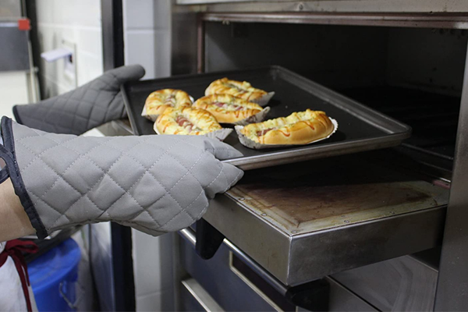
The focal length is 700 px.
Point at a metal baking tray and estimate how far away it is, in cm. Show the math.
Pixel: (283, 103)
Edges: (122, 89), (409, 133)
Size in pixels = sqrt((409 - 122)^2 + (133 - 89)^2) = 290 px
Real size ≈ 61.6 cm
Depth = focal length * real size / size in pixels = 700 * 61.6 / 290 = 148.7 cm
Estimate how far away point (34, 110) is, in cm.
162.3
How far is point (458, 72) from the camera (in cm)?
178.6
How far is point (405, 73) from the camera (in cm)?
199.2
